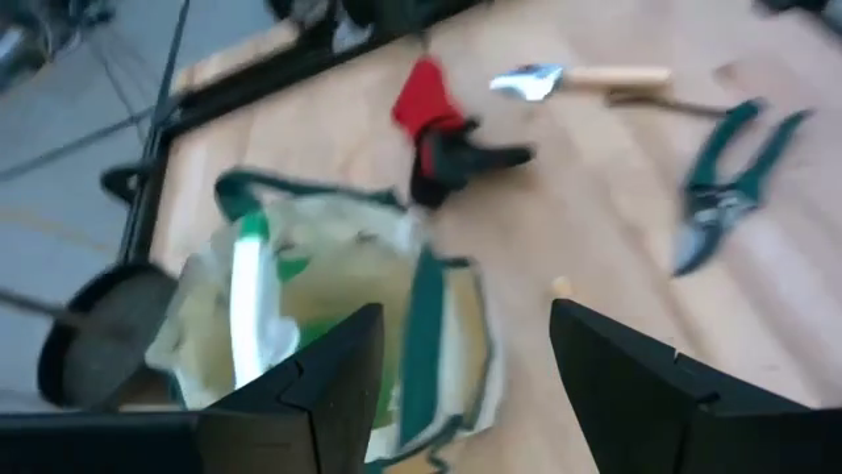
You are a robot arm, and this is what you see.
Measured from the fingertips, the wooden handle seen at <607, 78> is 37.7cm away.
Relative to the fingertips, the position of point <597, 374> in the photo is lower.
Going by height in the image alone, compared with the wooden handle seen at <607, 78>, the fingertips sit lower.
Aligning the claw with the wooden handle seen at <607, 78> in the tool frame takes 16.2cm right and 6.4cm up.
